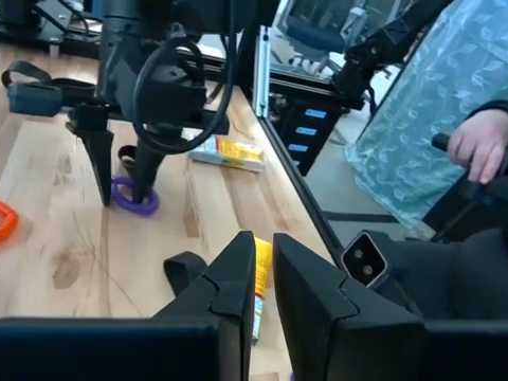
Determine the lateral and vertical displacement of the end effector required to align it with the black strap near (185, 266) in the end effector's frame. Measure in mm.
left 46 millimetres, down 87 millimetres
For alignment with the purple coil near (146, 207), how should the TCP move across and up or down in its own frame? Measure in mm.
left 92 millimetres, down 69 millimetres
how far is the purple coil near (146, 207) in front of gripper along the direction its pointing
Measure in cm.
20.5 centimetres
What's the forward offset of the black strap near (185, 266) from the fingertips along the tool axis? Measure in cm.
13.2 centimetres
